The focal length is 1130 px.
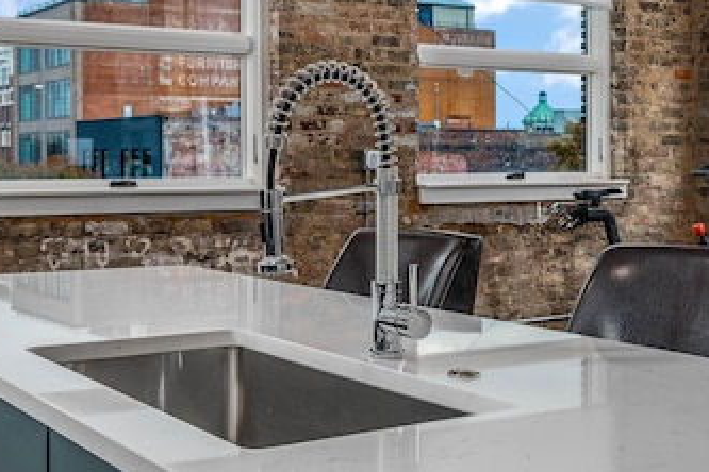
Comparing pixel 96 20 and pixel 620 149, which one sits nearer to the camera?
pixel 96 20

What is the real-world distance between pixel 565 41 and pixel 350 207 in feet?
6.10

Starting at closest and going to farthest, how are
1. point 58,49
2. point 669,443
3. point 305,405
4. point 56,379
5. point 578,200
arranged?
1. point 669,443
2. point 56,379
3. point 305,405
4. point 58,49
5. point 578,200

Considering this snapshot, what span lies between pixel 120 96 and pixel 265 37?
0.77 metres

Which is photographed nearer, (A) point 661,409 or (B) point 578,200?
(A) point 661,409

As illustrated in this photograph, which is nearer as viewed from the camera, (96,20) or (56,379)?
(56,379)

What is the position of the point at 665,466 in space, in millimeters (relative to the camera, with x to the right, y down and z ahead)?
(302, 224, 1144)

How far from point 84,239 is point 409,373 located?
3428 mm

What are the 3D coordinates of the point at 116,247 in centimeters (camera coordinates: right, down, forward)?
(-104, 5, 488)

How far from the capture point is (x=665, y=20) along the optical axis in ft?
22.2

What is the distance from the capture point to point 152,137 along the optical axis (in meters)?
5.06

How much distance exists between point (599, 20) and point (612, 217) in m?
1.41

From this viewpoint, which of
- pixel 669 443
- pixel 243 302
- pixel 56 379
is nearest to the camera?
pixel 669 443

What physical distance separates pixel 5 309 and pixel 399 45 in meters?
3.77

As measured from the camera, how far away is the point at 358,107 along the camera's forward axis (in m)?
5.60

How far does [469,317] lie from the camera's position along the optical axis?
6.98ft

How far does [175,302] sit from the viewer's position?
2361mm

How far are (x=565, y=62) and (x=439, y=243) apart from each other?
409 cm

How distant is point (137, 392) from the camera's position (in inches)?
76.3

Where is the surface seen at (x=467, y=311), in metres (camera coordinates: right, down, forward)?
(0.24, 0.16, 2.48)

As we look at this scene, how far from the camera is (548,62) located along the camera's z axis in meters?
6.39

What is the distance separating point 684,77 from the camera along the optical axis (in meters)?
6.91

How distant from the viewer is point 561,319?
6.39 meters
